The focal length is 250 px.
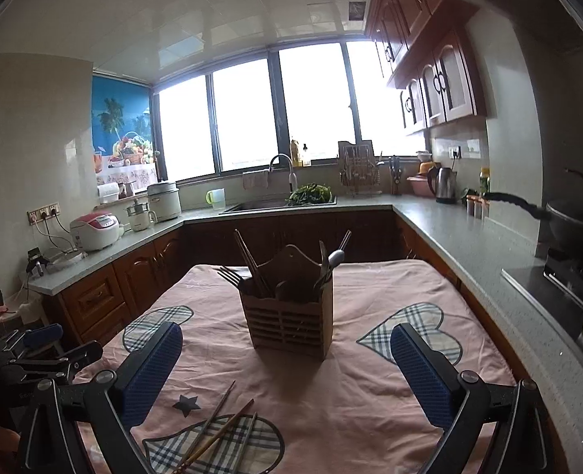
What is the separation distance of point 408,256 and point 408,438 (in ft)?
3.295

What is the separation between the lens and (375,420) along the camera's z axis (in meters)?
0.253

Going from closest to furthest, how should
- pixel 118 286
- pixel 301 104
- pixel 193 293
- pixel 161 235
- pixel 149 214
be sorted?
pixel 193 293, pixel 118 286, pixel 161 235, pixel 149 214, pixel 301 104

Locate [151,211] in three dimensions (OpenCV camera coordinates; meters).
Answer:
(-1.065, -0.211, 1.710)

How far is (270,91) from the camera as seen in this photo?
2.074 meters

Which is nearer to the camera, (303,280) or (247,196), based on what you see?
(303,280)

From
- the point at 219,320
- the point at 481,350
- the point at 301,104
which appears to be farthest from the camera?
the point at 301,104

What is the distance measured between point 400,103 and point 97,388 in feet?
7.310

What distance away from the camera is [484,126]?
2.933 feet

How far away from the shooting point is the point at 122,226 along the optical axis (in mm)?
1456

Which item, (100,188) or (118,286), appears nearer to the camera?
(118,286)

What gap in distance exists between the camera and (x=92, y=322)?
0.882m

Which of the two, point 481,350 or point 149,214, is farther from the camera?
point 149,214

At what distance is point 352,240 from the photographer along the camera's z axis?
1529mm

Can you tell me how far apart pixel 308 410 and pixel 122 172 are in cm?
235.2

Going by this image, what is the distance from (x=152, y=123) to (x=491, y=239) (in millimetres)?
2972

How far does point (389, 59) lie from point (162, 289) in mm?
2186

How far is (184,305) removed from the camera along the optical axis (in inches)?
24.09

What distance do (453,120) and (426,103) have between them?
34.9 centimetres

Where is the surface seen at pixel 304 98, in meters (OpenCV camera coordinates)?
(0.122, -1.266, 2.054)

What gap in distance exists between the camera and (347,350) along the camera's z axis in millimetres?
411

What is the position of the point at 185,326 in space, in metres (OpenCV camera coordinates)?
(-0.245, 0.205, 0.520)

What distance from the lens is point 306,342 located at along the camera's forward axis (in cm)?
40.1
